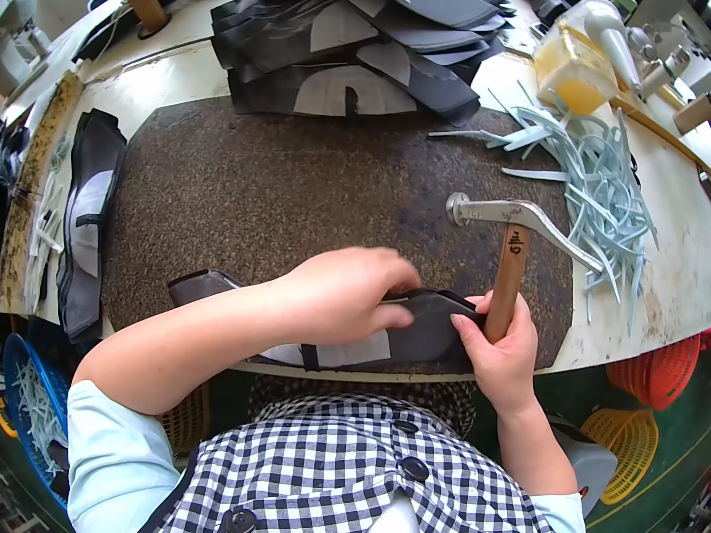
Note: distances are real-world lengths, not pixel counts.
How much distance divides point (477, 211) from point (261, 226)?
0.731 ft

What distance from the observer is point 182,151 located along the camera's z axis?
0.33 meters

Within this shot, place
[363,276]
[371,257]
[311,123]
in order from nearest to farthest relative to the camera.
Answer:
[363,276]
[371,257]
[311,123]

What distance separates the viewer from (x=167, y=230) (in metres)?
0.31

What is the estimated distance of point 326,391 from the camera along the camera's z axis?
327mm

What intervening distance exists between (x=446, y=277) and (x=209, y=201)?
289 mm

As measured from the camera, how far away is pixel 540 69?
1.145 feet

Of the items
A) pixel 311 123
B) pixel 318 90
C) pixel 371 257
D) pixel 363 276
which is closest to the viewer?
pixel 363 276

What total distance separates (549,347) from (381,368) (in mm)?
215

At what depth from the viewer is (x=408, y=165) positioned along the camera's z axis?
1.064 feet

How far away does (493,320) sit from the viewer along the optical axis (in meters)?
0.25

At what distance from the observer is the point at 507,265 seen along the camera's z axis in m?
0.23

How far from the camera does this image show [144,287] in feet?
1.00

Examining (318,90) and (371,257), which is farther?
(318,90)

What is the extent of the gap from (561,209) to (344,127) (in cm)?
30.5

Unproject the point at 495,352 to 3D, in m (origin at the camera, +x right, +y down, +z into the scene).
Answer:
(0.127, 0.078, 0.239)

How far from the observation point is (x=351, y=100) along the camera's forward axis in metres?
0.29

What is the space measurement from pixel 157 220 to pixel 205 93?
0.21m

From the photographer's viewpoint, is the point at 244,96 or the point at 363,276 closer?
the point at 363,276

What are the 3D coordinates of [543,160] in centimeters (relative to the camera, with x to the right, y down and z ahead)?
(26.1, -15.0, 33.2)

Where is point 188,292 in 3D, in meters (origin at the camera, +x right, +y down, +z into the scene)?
(-0.178, 0.027, 0.278)

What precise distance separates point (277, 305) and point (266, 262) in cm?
12.8

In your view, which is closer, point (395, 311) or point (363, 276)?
point (363, 276)
